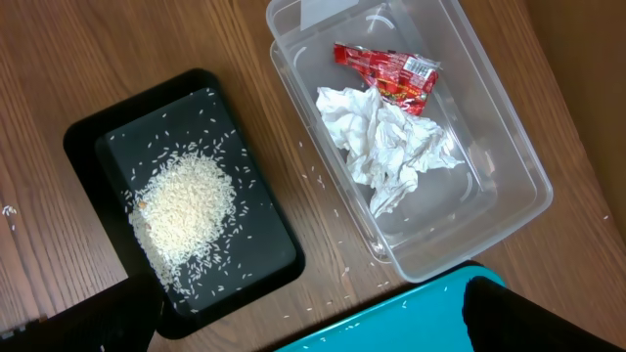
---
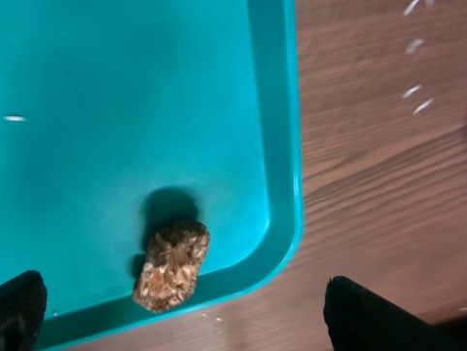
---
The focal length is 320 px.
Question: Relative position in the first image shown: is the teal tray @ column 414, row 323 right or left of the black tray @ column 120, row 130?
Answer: right

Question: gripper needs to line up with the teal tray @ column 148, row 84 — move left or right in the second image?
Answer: left

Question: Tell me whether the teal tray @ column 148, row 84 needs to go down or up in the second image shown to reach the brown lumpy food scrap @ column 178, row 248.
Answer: down

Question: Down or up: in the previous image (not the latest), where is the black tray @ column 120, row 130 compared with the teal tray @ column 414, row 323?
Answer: up

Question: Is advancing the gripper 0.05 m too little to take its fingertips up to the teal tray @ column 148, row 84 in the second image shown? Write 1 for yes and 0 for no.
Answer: 1

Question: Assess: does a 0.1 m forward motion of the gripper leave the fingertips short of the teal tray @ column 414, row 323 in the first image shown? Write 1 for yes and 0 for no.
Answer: 1

